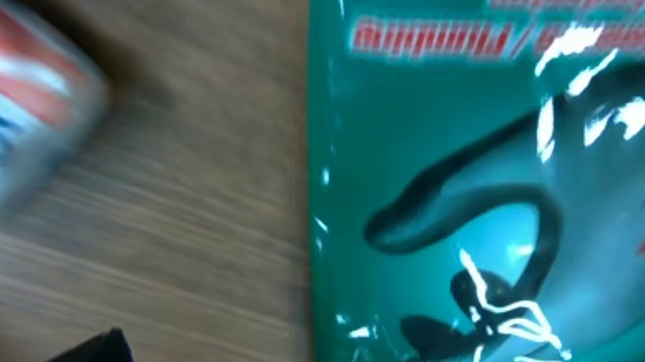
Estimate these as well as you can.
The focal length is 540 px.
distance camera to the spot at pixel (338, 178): 129 mm
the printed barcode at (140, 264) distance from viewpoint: no printed barcode in this image
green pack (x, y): (577, 166)
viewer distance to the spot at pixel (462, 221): 127 mm
